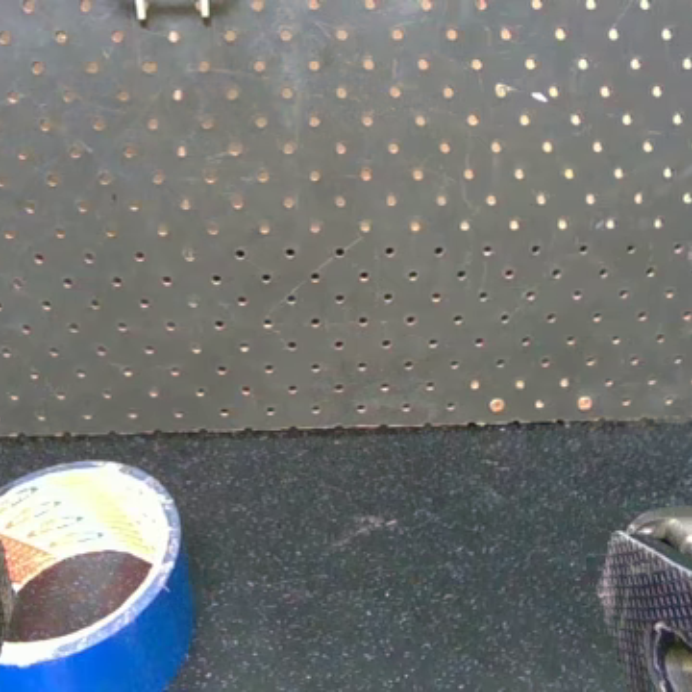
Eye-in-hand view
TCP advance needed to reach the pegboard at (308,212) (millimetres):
239
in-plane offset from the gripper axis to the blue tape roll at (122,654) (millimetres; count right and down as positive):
(-64, 115)
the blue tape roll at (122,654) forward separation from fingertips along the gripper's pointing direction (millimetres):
62
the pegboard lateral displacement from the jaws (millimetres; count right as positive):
-4
